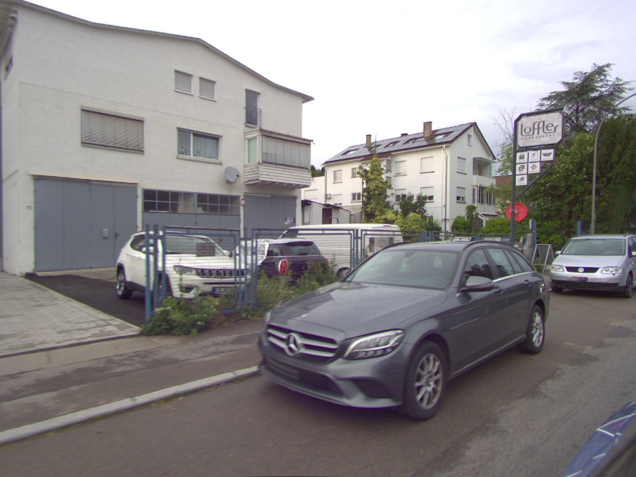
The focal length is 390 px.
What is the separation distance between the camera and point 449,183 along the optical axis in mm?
37438

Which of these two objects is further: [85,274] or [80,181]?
[80,181]

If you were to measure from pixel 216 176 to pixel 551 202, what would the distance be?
72.9ft

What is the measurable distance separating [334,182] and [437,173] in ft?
42.4

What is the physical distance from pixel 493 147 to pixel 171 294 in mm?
43443

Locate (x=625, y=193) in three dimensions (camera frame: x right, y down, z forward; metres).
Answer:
(18.73, -2.67, 25.41)

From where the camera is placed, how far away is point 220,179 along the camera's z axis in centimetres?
1958

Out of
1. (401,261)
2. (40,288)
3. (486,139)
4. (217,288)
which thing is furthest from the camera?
(486,139)

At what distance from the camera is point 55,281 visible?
11972 mm

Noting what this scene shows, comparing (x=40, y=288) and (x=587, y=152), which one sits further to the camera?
(x=587, y=152)

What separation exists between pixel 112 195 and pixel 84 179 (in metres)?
1.22

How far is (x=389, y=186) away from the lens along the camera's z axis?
41285 mm

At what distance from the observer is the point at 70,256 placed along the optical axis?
14.8m

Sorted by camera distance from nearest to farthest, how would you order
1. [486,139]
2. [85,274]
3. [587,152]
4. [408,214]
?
[85,274] < [587,152] < [408,214] < [486,139]

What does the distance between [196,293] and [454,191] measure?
116ft

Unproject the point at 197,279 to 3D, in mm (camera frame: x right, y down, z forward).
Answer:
(-2116, 695, 6811)

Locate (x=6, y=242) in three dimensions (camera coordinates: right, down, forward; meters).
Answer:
(-13.50, 0.15, 16.29)

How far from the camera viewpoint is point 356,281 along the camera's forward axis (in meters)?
4.69

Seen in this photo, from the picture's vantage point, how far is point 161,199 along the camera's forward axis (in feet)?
57.0

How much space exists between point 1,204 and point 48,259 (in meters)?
5.57

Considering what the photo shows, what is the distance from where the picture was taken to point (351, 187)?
1789 inches

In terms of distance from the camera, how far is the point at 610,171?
25170 mm

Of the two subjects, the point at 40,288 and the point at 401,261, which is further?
the point at 40,288
